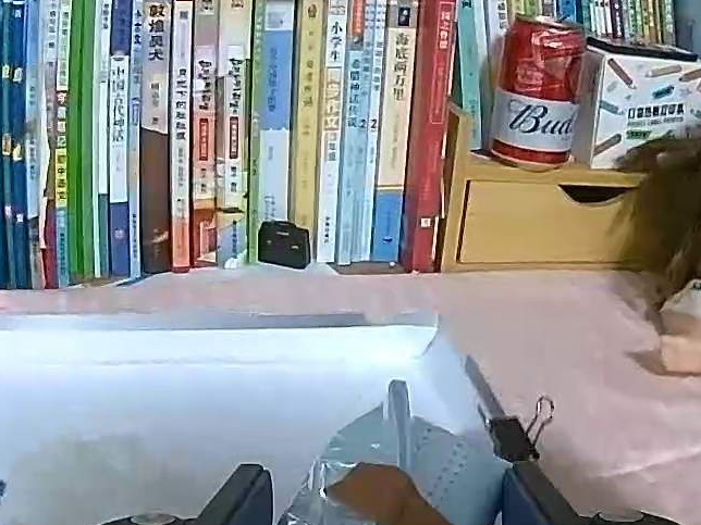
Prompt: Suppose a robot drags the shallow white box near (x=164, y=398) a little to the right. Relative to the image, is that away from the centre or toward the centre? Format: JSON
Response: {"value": "toward the centre"}

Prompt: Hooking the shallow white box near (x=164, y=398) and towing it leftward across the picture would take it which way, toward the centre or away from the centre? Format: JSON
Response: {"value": "away from the centre"}

